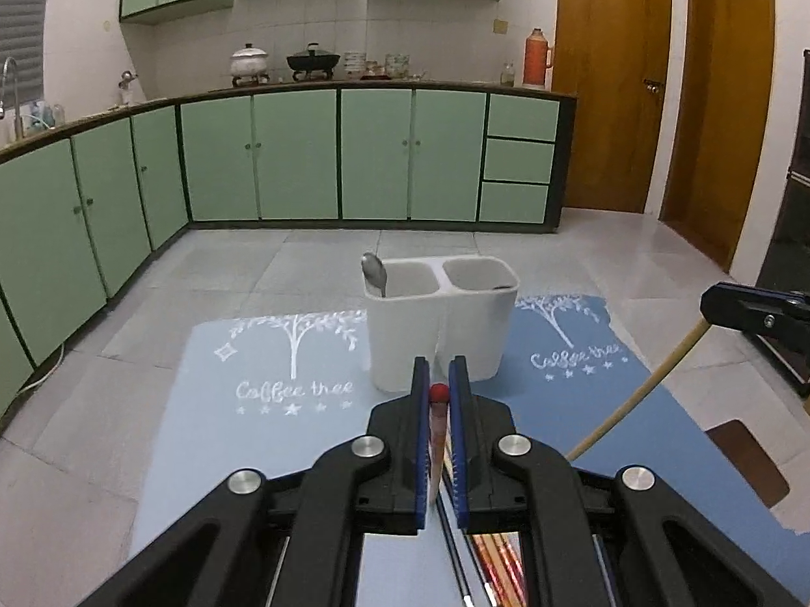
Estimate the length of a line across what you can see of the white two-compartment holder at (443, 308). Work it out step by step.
Real size ≈ 14.0 cm
Edges: (368, 327), (509, 320)
Size in the image = sqrt((509 - 368)^2 + (327 - 320)^2) = 141 px
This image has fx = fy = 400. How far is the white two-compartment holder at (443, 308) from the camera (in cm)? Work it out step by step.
Depth = focal length * real size / size in the image = 400 * 14.0 / 141 = 39.7 cm
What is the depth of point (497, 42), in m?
2.181
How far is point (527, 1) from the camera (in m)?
2.057
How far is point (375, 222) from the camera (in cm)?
212.3
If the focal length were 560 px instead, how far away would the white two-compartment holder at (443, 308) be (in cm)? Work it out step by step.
Depth = focal length * real size / size in the image = 560 * 14.0 / 141 = 55.6 cm
